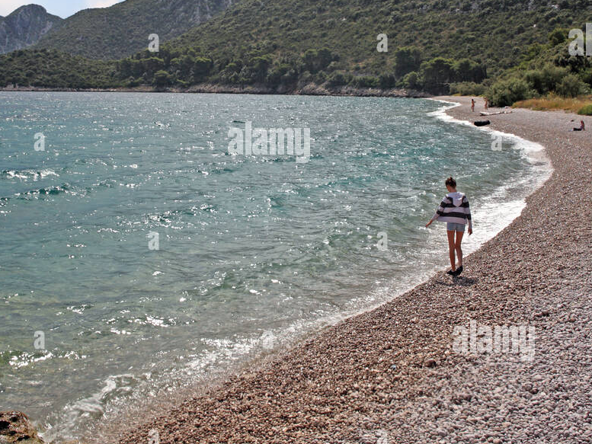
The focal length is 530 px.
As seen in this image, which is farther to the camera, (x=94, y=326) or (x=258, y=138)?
(x=258, y=138)

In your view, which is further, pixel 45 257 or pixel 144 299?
pixel 45 257

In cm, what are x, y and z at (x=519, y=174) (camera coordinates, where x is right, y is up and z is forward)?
(1103, 244, 2678)

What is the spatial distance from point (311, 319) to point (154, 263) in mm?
5447

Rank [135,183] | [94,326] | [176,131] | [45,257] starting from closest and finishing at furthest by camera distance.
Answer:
[94,326] → [45,257] → [135,183] → [176,131]

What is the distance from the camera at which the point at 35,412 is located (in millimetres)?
7604

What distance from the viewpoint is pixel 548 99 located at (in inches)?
2452

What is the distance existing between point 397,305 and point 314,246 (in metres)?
5.16

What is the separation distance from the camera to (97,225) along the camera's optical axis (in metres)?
18.3

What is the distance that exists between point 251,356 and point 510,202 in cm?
1450

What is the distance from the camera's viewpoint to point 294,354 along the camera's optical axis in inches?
359

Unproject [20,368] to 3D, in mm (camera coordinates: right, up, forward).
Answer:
(-4577, -2410, 8771)

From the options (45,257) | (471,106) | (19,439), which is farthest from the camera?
(471,106)

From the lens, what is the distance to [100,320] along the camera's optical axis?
10.7 meters

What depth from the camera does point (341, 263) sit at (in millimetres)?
14222

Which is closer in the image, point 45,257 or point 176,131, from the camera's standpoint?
point 45,257

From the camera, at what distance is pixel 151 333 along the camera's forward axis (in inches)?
402

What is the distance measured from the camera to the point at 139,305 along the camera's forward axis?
454 inches

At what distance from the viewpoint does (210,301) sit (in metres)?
11.8

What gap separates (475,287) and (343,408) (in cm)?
564

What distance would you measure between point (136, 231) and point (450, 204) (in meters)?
10.3

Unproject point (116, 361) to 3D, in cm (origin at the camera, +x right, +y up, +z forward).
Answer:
(-308, -236, 912)

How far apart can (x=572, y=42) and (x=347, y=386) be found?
74471 millimetres
